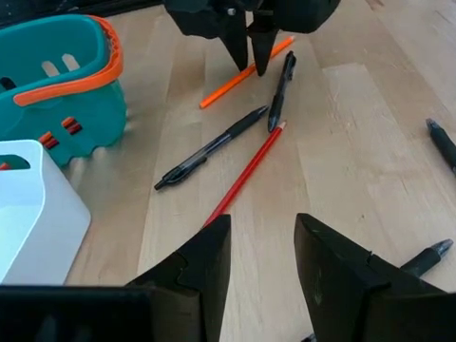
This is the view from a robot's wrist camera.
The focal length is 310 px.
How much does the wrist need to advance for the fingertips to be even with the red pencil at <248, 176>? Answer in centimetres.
16.3 centimetres along the approach axis.

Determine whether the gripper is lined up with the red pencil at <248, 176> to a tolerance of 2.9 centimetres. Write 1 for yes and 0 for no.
0

